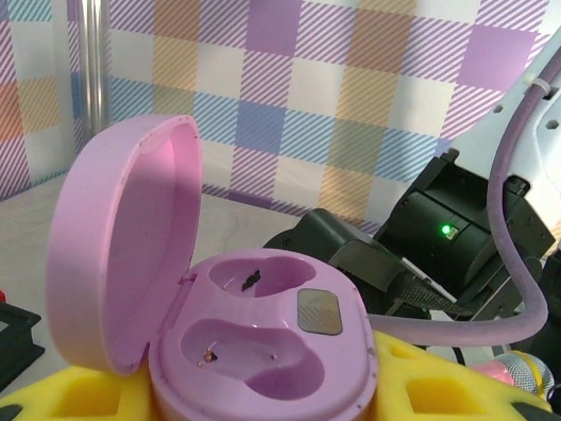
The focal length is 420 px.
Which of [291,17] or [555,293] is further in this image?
[291,17]

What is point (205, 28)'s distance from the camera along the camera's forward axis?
718mm

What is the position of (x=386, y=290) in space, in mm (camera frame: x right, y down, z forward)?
(56, 42, 225)

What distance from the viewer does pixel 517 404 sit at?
0.205ft

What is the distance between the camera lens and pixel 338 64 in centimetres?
69.3

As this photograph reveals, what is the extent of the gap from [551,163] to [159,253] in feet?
0.728

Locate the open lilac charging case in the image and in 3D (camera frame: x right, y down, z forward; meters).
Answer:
[267,361], at (-0.002, 0.026, 0.073)

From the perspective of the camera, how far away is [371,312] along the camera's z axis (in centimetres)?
21.9

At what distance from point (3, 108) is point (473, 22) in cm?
72.8

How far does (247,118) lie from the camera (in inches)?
30.11

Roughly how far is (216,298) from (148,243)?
0.058ft

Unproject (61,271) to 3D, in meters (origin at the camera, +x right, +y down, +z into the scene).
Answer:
(-0.027, 0.007, 0.049)

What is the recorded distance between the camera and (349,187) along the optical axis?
77.0 cm

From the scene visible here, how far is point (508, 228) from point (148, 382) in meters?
0.213

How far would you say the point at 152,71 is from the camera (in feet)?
2.528

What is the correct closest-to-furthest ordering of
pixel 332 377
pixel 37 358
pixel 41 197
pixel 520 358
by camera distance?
1. pixel 332 377
2. pixel 37 358
3. pixel 520 358
4. pixel 41 197

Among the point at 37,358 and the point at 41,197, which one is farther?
the point at 41,197

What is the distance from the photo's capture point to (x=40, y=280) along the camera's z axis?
47.3 cm
